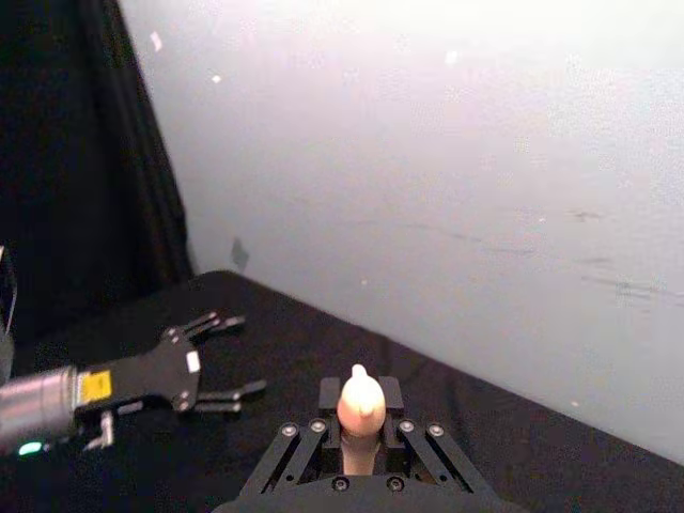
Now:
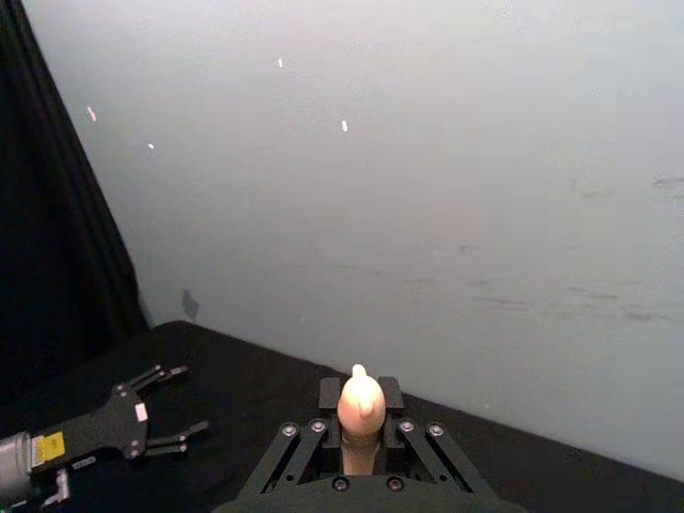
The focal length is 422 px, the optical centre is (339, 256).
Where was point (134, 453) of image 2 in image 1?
[183, 406]
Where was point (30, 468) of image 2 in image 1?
[74, 407]
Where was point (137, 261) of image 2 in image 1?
[189, 205]
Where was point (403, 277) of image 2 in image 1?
[497, 242]
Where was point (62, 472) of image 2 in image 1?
[107, 415]
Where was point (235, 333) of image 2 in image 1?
[286, 290]
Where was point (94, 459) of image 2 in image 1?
[141, 405]
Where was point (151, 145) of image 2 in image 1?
[215, 77]
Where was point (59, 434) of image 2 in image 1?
[106, 373]
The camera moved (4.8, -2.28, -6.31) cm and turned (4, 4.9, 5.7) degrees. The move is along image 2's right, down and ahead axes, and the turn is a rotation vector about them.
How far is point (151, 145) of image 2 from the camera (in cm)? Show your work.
Match in image 1: (215, 77)
Lens distortion: small
Without the rotation = (215, 77) rotated by (-4, -4.9, -5.7) degrees = (163, 121)
Shift in y = 121 - 145 = -24 px
Pixels from centre = 121 - 256 = -135 px
Depth = (focal length * move down - pixels from centre * move ahead) / shift = (422 * (-2.28) - (-135) * (-6.31)) / (-24) = (-962.16 - 851.85) / (-24) = -1814.01 / (-24) = 75.6 cm
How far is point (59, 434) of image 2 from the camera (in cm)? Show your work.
Match in image 1: (106, 373)
Lens distortion: small
Without the rotation = (106, 373) rotated by (-4, -4.9, -5.7) degrees = (65, 439)
Shift in x = 65 - 59 = 6 px, too small to triangulate
Depth by eye ~ 38.5 cm
